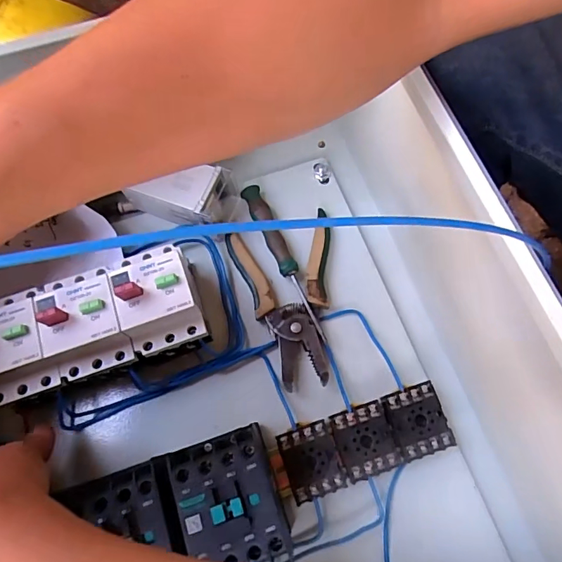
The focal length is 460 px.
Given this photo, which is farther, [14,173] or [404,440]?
[404,440]

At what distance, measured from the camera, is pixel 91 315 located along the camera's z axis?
0.333 meters

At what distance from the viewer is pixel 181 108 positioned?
174 millimetres

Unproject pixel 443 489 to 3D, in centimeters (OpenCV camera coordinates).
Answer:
(12.7, 16.3, 36.5)

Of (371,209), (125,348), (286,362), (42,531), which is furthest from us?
(371,209)

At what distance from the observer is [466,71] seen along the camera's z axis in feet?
0.887

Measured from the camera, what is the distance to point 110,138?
16.4cm

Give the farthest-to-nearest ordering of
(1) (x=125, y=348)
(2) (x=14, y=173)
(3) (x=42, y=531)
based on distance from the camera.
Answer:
(1) (x=125, y=348), (3) (x=42, y=531), (2) (x=14, y=173)

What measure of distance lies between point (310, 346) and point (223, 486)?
14.0 centimetres

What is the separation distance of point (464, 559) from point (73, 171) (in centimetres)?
37.9

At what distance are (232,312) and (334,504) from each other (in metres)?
0.174

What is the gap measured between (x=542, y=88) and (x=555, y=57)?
0.058 feet

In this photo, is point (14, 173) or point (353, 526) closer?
point (14, 173)

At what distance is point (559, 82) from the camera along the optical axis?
0.849 feet

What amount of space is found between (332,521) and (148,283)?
0.230 m

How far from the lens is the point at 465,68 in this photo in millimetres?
269

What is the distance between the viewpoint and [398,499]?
359mm

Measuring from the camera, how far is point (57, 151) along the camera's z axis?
0.156 metres

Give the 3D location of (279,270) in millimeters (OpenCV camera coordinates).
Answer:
(-2, -9, 412)

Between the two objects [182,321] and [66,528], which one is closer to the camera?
[66,528]

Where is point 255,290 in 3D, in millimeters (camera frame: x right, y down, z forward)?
(-22, 8, 403)

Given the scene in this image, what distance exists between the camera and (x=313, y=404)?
0.377 metres
